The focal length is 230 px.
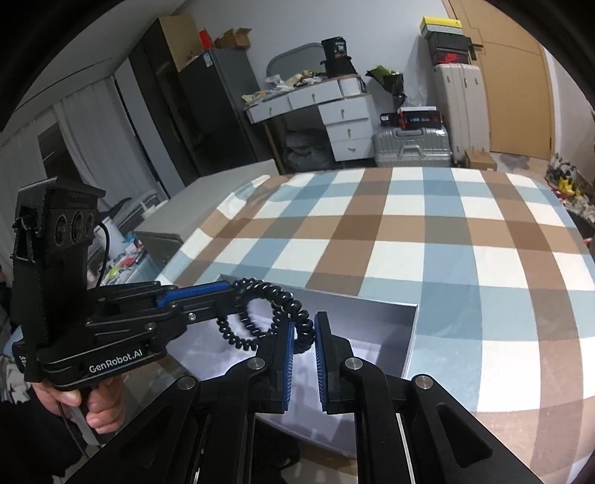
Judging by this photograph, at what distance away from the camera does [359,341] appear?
0.599 feet

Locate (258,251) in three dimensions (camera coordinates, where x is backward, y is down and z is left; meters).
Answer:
(-0.348, -0.011, 0.069)

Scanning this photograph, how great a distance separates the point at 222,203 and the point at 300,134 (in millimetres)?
1619

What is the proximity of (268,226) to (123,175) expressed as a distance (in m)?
3.322

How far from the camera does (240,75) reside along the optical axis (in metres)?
1.511

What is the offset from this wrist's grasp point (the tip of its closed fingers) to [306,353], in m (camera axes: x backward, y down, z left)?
(-0.060, 0.046, -0.002)

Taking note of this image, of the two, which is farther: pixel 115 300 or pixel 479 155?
pixel 479 155

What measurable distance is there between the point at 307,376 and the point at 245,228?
31.8cm

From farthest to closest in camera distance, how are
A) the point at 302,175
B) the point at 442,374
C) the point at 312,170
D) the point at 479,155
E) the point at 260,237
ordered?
the point at 312,170 → the point at 479,155 → the point at 302,175 → the point at 260,237 → the point at 442,374

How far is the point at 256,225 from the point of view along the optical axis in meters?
0.419

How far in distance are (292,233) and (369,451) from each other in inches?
13.08

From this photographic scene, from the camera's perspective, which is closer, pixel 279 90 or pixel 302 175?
pixel 302 175

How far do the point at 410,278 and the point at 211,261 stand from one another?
1.020 ft

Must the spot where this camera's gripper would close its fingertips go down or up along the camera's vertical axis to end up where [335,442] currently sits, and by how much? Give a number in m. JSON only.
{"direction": "down", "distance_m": 0.094}

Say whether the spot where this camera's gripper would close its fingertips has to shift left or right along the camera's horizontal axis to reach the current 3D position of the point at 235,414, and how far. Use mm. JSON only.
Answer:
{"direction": "left", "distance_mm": 20}

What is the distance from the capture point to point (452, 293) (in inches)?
7.40

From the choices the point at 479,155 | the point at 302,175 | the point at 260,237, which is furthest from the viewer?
the point at 479,155

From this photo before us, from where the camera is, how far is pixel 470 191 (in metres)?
0.298

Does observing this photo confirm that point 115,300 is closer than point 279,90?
Yes

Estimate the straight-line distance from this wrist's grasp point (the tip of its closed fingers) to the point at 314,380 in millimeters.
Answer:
74

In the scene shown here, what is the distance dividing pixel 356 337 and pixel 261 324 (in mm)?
97

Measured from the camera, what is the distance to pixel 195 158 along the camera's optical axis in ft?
7.163

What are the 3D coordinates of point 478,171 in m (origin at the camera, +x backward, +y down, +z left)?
(-0.335, -0.174, -0.350)

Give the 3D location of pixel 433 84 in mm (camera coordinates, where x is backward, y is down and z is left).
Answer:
(-1193, -1376, -1025)

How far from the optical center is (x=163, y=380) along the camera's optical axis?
20.5cm

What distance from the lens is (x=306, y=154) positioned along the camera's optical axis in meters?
1.776

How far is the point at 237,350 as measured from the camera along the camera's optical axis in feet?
0.698
